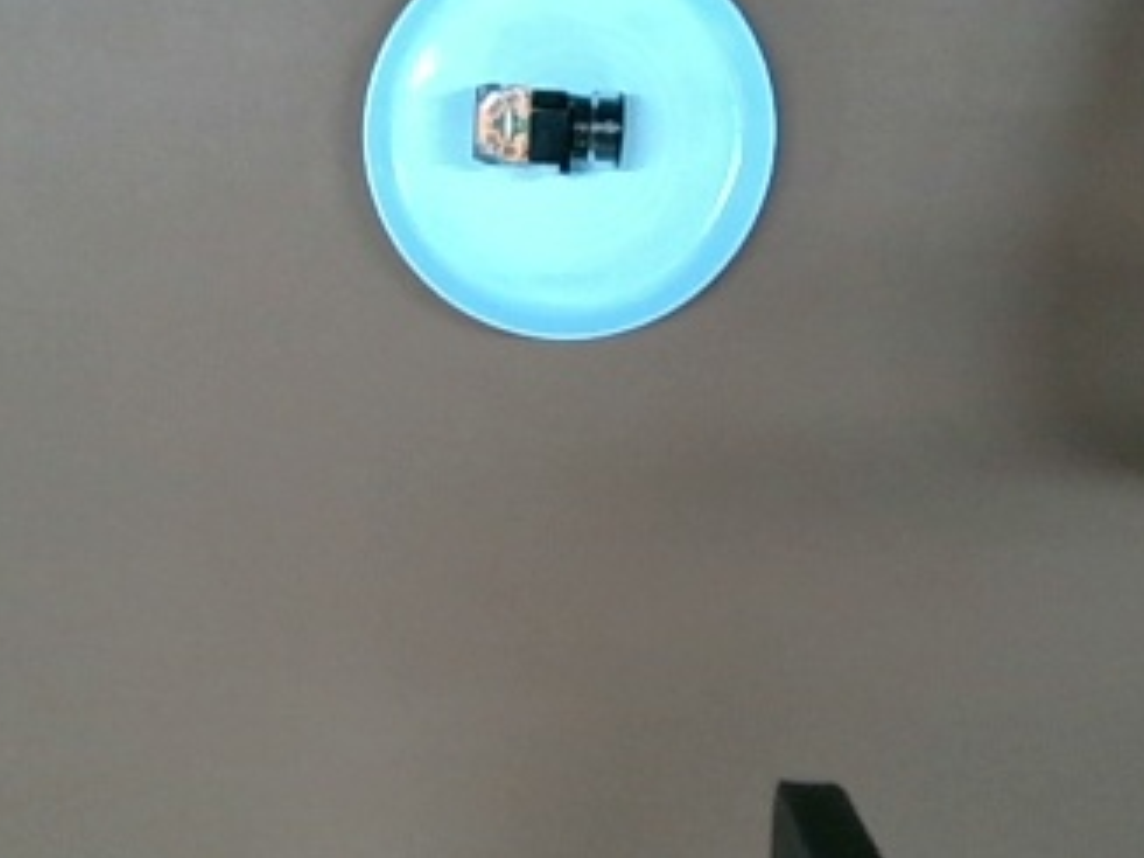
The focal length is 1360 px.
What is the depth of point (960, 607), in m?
0.66
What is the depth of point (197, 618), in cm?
67.8
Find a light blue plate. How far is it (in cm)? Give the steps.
Position in the image: (592, 250)
Opposite edges: (365, 131), (774, 131)
Span in the image = 774 - 365 = 409 px
Actual span ~ 18.5 cm
Depth = focal length * actual span / span in the image = 1360 * 18.5 / 409 = 61.5 cm
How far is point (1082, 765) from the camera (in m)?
0.67
